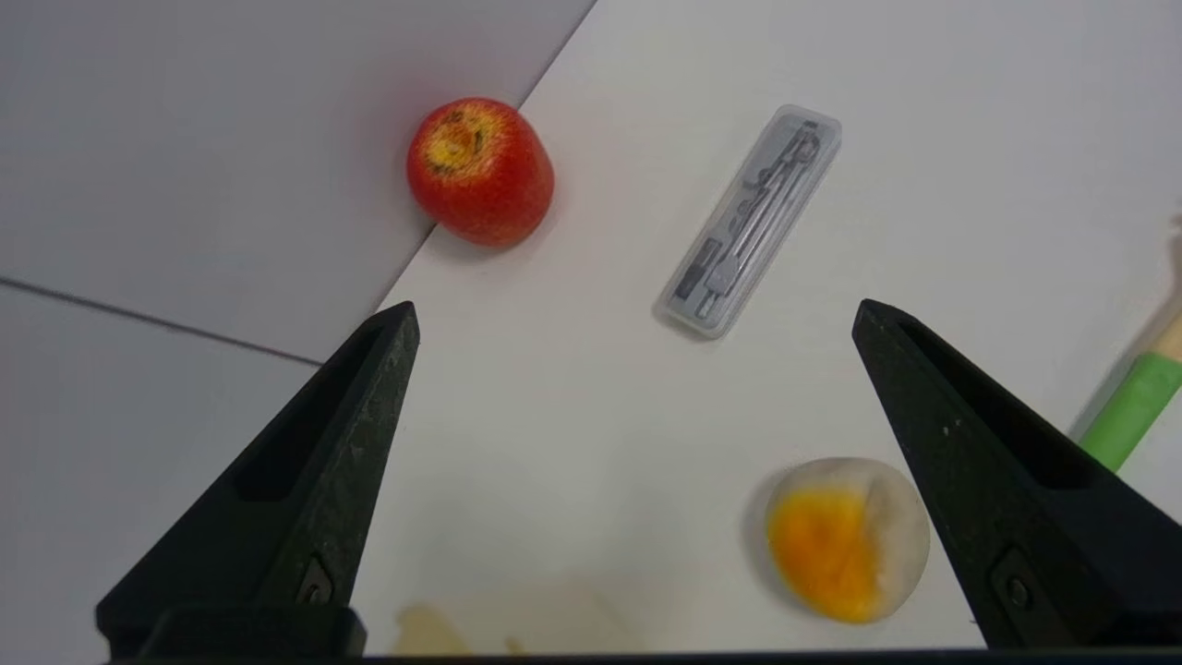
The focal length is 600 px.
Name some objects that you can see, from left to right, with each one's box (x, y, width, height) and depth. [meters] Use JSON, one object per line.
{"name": "beige object", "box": [394, 580, 247, 76], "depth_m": 0.300}
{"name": "red apple", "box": [406, 98, 148, 149], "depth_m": 0.307}
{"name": "clear plastic compass case", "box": [657, 105, 184, 234], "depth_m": 0.308}
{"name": "orange and white ball", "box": [766, 458, 164, 165], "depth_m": 0.225}
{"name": "green handled brush", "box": [1079, 314, 103, 158], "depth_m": 0.223}
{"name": "beige object", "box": [1151, 313, 31, 49], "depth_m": 0.225}

